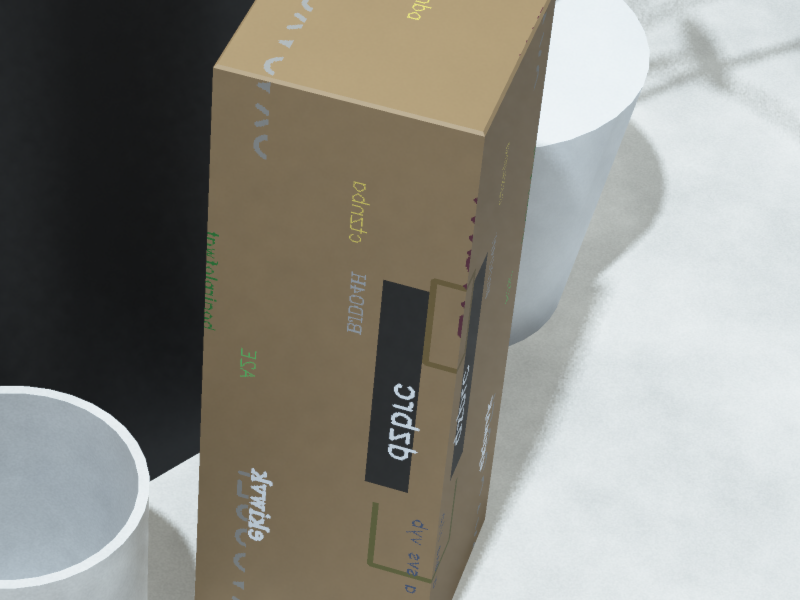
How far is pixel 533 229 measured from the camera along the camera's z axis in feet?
2.897

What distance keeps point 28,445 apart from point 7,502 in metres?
0.025

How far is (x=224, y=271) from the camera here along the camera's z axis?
0.737 meters

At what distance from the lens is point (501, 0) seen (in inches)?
28.47

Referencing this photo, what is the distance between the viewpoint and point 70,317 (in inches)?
31.34

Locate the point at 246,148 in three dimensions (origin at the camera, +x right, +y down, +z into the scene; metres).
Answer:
(-0.040, -0.039, 0.707)

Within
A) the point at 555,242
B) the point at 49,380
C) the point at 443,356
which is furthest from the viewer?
the point at 555,242

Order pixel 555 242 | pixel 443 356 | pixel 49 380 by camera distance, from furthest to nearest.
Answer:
pixel 555 242 > pixel 49 380 > pixel 443 356

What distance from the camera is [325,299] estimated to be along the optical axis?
28.84 inches

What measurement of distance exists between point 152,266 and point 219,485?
0.070 m

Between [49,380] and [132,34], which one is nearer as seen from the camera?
[132,34]

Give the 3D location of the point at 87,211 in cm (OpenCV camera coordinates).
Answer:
(-8.9, -2.5, 77.5)

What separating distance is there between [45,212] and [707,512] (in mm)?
249

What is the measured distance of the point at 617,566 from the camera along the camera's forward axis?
0.860 meters

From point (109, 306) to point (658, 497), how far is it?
0.196m

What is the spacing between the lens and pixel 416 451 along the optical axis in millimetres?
758

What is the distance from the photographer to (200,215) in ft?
2.670

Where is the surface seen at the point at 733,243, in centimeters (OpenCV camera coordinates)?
(12.0, -2.0, 98.1)

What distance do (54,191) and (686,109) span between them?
348mm

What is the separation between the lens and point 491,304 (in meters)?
0.764

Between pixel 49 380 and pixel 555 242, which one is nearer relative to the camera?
pixel 49 380

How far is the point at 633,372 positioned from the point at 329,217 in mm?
239

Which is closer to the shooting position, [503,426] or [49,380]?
[49,380]
